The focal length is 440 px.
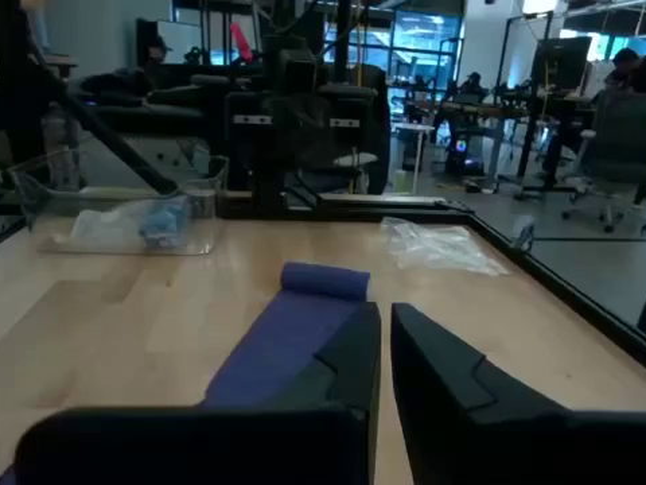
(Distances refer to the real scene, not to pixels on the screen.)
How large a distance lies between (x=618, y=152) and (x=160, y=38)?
4.370 m

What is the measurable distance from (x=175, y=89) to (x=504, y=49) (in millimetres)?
4693

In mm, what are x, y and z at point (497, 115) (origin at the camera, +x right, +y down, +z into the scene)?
(1799, -1311, 4428)

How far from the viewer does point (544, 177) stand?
14.343 ft

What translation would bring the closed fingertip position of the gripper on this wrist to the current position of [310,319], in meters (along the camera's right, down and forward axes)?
(-0.028, 0.062, 0.349)

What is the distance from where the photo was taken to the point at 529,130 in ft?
13.719

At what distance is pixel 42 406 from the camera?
1.068 feet

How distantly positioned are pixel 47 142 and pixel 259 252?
37.6 centimetres

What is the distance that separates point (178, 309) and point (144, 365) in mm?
95

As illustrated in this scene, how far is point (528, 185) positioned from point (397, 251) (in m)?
4.220

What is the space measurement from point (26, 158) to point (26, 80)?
11.3 centimetres

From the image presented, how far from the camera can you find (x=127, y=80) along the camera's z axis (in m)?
1.274

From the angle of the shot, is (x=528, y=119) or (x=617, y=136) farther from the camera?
(x=528, y=119)

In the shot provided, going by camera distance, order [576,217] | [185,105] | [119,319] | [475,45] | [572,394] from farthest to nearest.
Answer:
[475,45] > [576,217] > [185,105] > [119,319] > [572,394]

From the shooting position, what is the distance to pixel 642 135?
3324 mm

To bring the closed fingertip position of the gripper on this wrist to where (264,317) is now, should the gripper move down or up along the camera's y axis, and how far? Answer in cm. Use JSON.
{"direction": "down", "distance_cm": 5.9}

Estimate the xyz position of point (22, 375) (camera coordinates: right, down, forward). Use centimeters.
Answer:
(-24.0, 10.6, 35.5)

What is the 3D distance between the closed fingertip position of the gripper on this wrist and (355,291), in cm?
39.3

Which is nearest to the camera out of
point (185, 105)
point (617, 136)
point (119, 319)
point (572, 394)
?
point (572, 394)

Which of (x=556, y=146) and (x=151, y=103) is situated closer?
(x=151, y=103)

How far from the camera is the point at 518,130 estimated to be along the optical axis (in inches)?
182.19

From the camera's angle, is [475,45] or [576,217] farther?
[475,45]

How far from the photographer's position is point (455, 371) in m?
0.068

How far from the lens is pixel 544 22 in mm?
4740

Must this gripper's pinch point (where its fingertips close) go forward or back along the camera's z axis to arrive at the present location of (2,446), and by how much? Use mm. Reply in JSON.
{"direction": "forward", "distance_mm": 182}

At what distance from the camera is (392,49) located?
15.700ft

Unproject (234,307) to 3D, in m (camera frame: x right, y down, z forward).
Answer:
(-0.094, 0.070, 0.474)
